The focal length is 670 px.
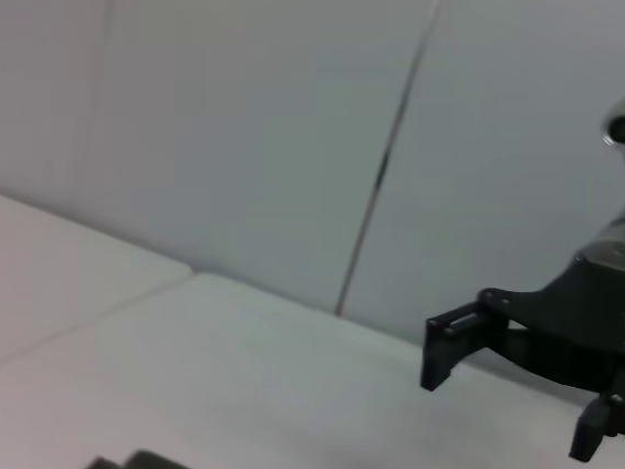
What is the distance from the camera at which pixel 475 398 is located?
2.048ft

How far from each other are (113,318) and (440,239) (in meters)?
0.33

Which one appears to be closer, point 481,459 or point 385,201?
point 481,459

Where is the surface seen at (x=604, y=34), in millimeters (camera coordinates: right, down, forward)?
(263, -180, 617)

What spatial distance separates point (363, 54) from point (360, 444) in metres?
0.38

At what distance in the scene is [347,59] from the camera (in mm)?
687

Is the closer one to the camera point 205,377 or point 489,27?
point 205,377

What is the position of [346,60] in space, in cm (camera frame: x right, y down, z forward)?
(3.5, -17.7, 68.7)

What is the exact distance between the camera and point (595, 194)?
645mm

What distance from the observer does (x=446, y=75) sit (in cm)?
66.2

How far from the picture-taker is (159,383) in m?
0.51

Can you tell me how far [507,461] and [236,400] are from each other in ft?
0.71

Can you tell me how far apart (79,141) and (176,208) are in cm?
14.4

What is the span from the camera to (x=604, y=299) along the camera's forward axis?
1.182 ft

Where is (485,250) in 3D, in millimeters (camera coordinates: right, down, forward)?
(174, 16, 682)

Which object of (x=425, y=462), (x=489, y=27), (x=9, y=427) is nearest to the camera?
(x=9, y=427)

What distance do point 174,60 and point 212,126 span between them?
0.274 ft

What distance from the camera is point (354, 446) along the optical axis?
492mm

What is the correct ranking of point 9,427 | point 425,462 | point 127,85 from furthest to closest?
1. point 127,85
2. point 425,462
3. point 9,427

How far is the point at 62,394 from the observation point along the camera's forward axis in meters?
0.46

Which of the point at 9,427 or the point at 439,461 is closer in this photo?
the point at 9,427

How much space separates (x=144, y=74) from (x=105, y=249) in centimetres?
20.0

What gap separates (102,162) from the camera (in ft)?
2.60
